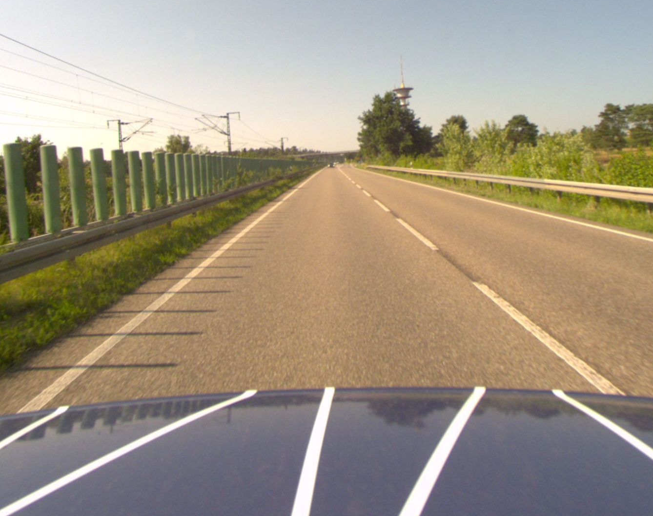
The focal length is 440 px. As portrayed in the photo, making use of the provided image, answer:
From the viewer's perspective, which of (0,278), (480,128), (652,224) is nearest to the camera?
(0,278)

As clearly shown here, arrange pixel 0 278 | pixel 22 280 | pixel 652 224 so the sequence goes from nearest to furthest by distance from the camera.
1. pixel 0 278
2. pixel 22 280
3. pixel 652 224

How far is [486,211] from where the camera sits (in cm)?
1305

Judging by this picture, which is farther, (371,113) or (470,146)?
(371,113)

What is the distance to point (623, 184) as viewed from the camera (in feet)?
41.8

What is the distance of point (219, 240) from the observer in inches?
390

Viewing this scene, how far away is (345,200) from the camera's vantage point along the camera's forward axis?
18135 millimetres

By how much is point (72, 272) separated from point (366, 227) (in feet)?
20.8

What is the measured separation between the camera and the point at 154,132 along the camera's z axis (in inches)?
2042

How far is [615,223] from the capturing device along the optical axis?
9.87m

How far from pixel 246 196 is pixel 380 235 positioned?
10515 millimetres

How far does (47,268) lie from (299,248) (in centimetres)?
434

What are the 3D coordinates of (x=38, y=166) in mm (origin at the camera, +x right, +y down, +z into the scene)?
(-3862, -1215, 5852)

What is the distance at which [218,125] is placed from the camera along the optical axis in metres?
52.9

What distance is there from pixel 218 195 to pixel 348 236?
6.17 metres

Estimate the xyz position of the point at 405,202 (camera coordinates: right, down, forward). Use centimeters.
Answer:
(294, -208, 1656)

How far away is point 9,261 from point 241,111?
50602 mm

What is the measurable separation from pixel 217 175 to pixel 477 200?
9.39 metres

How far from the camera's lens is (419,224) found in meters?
11.0

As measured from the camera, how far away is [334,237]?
9822 millimetres

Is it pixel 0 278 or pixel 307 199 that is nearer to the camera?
pixel 0 278

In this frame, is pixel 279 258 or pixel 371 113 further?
pixel 371 113

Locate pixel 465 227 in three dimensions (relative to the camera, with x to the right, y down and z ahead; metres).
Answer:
(3.22, -0.73, 10.42)
